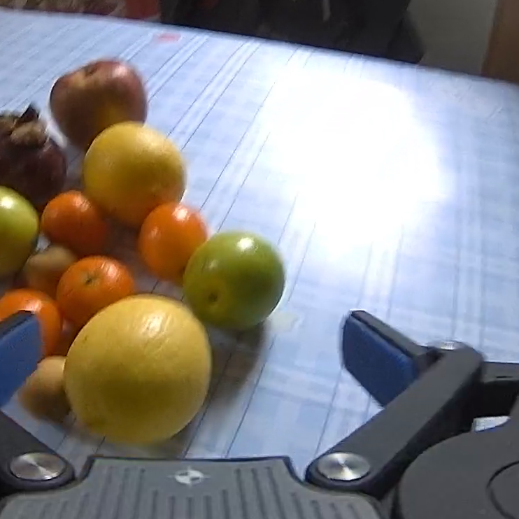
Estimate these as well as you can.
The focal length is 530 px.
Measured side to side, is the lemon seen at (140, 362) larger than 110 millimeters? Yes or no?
No.
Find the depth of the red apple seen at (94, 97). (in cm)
About 31.8 centimeters.
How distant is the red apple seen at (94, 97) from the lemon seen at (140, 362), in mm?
About 188 millimeters.
